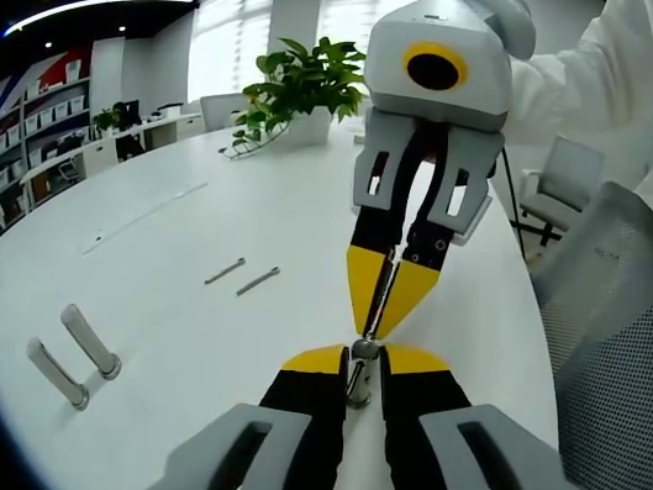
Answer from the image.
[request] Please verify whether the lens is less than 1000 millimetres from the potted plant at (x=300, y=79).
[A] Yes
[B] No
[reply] A
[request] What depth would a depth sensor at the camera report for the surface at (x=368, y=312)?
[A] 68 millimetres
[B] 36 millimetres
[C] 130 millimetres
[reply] C
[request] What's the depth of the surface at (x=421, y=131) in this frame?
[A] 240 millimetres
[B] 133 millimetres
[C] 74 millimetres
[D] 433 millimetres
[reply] B
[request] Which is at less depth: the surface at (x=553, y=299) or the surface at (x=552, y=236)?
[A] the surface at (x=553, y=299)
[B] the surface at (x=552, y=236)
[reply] A
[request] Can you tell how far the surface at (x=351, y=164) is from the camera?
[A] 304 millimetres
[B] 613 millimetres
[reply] B
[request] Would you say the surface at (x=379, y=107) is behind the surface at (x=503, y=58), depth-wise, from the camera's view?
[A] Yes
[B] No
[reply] A
